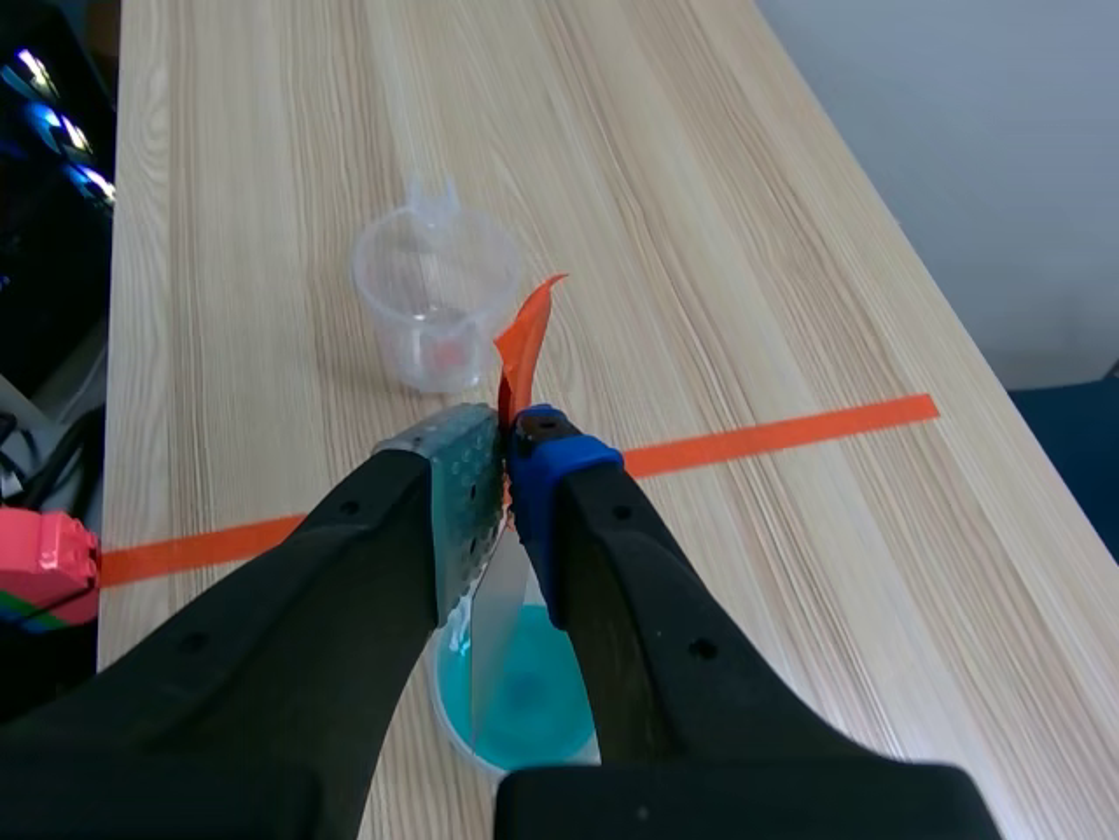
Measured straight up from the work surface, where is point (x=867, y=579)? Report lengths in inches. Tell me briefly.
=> It's 0.0 in up.
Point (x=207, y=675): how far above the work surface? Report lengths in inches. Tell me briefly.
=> It's 12.6 in up.
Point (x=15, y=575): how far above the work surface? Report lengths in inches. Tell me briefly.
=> Its height is 1.2 in.
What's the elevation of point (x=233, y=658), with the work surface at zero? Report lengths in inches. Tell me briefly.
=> Its height is 12.6 in.
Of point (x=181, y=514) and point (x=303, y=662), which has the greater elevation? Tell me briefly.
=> Point (x=303, y=662) is higher.
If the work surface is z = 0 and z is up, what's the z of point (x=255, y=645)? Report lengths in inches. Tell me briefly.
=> Its height is 12.5 in.
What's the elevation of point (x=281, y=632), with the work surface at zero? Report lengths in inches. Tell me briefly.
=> Its height is 12.4 in.
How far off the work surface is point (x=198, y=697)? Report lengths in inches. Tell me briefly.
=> Its height is 12.7 in.
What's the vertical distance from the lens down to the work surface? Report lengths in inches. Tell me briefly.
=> The camera is at 15.3 in.
